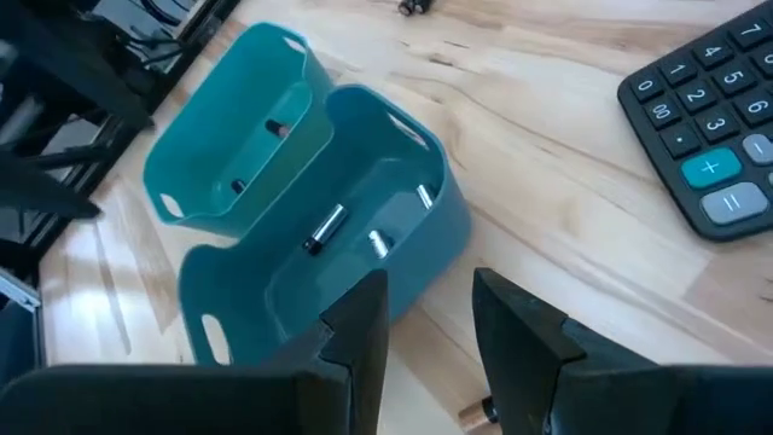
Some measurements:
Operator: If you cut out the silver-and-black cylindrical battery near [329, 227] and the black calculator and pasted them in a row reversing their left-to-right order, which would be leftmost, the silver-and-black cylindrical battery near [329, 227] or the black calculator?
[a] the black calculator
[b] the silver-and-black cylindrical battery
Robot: a
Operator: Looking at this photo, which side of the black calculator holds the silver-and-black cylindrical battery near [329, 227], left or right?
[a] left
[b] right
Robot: a
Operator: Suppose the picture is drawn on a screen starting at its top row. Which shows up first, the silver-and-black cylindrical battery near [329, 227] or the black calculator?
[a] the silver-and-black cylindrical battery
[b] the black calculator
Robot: b
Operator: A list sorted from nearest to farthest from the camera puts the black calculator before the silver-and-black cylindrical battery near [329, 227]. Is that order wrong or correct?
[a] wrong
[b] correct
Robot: b
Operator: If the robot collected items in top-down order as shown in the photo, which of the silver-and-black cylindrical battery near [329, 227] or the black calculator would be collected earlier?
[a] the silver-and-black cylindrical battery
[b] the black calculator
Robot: b
